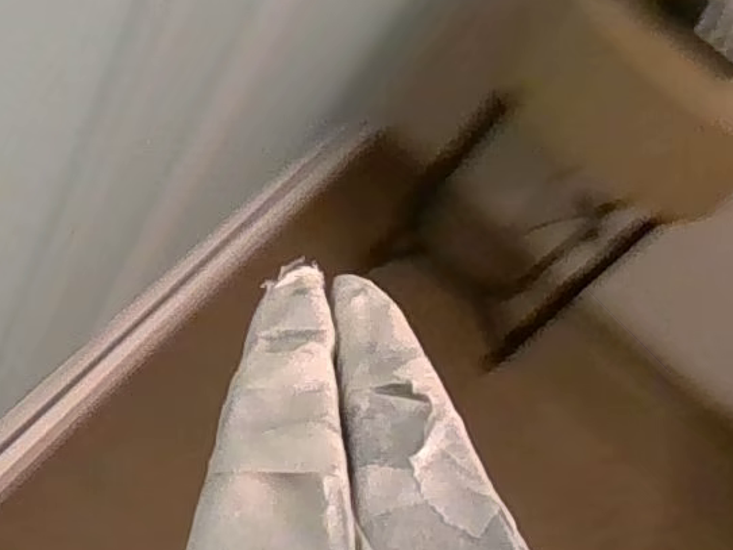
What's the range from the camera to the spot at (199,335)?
Roughly 1.42 m from the viewpoint.

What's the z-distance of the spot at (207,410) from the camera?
The spot at (207,410) sits about 1.31 m away.

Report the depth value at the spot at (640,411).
That's 1.93 m.

